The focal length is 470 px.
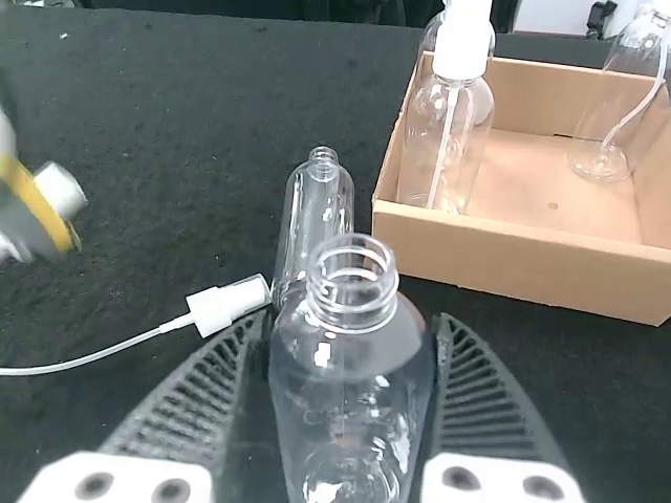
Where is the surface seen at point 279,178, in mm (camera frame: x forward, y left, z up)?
(317, 34, 45)

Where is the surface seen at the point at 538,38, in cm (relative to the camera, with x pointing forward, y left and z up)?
(43.0, -18.7, 18.7)

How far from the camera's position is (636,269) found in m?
0.220

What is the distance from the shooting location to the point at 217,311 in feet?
0.827

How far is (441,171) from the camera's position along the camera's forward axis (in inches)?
9.78

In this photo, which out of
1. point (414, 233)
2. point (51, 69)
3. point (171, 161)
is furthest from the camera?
point (51, 69)

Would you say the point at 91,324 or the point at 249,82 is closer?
the point at 91,324

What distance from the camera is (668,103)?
0.275 meters

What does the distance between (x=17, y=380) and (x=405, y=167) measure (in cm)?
23.4

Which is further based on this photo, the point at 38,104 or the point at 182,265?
the point at 38,104

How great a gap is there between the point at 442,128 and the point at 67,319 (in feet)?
0.743

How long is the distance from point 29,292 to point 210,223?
0.361 feet

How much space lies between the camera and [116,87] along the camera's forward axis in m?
0.408

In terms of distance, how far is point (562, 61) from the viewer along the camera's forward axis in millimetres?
405

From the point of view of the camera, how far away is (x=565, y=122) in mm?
333

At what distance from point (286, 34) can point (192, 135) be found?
156 mm

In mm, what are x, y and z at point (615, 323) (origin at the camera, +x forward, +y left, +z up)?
(244, -146, -39)

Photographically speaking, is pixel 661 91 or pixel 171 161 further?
pixel 171 161

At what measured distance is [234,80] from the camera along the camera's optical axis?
40.0cm

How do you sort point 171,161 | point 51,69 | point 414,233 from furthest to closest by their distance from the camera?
point 51,69 → point 171,161 → point 414,233

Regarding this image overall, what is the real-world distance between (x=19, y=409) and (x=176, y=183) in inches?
6.22

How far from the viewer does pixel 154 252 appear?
0.289 meters

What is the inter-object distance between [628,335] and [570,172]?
0.123 metres
